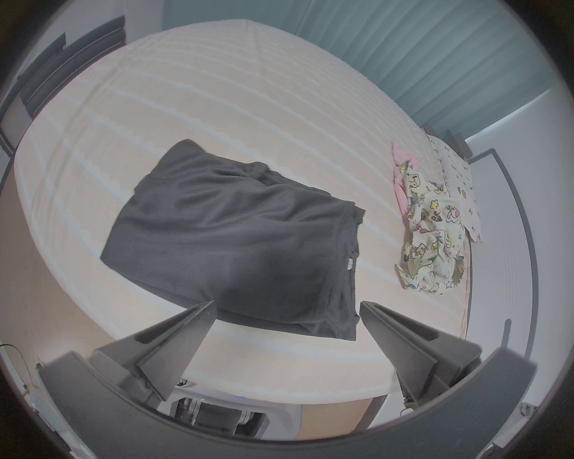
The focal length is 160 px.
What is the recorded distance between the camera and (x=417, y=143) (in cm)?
56.9

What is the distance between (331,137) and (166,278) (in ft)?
1.22

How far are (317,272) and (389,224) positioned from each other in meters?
0.22

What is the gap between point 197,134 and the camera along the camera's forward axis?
19.2cm

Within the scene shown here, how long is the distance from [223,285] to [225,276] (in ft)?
0.03

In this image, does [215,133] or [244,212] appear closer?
[244,212]

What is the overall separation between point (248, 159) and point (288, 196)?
0.296 feet

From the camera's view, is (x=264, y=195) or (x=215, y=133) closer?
(x=264, y=195)

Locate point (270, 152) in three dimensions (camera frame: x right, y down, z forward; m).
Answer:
(-0.026, -0.123, 0.230)

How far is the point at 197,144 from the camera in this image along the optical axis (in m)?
0.18

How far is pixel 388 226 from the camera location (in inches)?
11.68

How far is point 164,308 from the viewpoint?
13.2 centimetres

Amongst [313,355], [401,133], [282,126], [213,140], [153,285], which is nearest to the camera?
[153,285]

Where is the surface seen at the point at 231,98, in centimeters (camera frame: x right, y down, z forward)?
(-10.5, -25.2, 23.1)

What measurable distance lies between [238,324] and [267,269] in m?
0.07

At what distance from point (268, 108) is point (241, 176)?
0.19 metres

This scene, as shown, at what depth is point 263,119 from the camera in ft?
0.80

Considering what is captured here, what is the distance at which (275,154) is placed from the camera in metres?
0.23

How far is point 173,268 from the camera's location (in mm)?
137

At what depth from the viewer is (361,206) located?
0.906 ft

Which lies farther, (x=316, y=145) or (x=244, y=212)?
(x=316, y=145)

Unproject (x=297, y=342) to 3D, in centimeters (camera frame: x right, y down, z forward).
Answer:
(1.4, 14.7, 17.6)

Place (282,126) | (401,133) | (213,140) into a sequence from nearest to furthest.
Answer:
1. (213,140)
2. (282,126)
3. (401,133)
